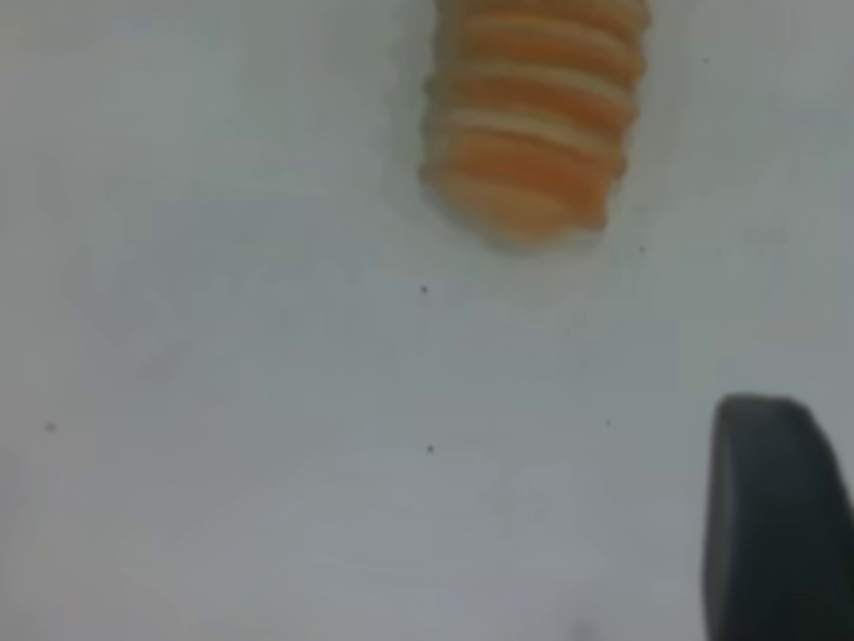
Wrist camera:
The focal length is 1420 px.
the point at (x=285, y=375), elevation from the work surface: 0.0 centimeters
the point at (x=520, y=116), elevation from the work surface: 4.1 centimeters
